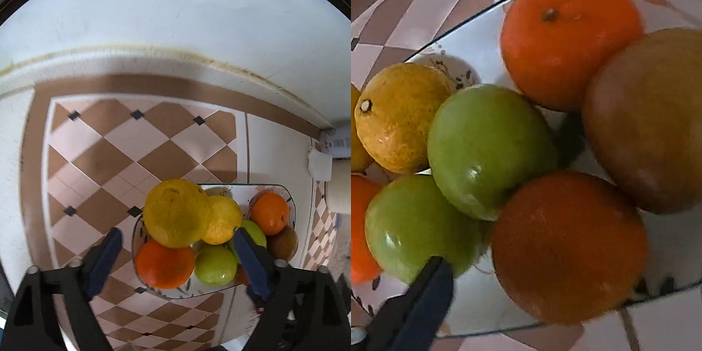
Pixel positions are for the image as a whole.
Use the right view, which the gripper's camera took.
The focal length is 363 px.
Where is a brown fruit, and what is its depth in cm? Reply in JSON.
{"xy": [677, 118], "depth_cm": 9.6}
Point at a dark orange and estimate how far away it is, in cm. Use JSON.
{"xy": [571, 247], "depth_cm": 10.3}
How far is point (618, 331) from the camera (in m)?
0.158
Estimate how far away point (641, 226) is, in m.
0.117
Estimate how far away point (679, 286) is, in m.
0.125
